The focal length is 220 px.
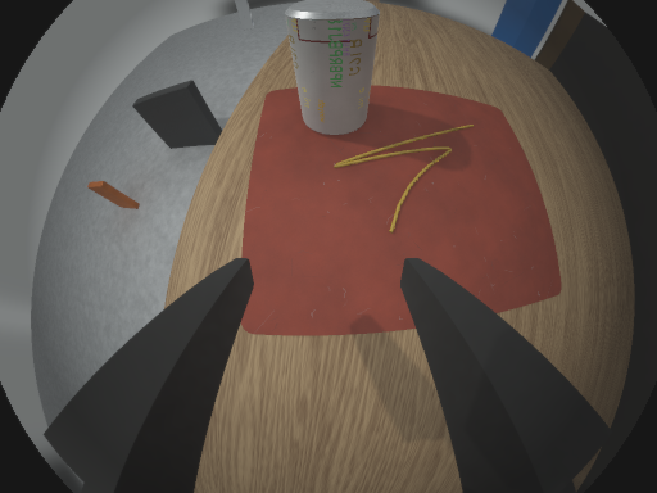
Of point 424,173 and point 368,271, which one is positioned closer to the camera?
point 368,271

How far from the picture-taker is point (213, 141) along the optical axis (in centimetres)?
118.0

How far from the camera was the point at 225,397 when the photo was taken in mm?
139

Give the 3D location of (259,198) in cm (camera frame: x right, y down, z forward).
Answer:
(-5.9, -4.1, 18.0)

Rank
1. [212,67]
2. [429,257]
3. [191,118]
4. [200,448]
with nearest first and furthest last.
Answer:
[200,448], [429,257], [191,118], [212,67]

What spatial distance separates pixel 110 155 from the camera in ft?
4.380

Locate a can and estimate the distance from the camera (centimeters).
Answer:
(332, 60), 11.2 centimeters

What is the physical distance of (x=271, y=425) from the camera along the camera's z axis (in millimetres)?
133

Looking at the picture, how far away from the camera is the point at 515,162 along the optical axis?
0.612 ft

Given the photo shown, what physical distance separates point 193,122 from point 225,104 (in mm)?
494

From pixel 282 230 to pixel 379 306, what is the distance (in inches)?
3.70

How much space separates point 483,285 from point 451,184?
0.096m

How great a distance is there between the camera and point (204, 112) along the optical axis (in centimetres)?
93.2

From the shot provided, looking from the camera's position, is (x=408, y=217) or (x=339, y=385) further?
(x=408, y=217)

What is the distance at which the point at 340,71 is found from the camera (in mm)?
121

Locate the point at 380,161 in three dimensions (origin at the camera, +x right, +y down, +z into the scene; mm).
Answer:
(47, -77, 186)

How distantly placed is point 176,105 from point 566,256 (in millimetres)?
1540

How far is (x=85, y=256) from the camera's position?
1066mm
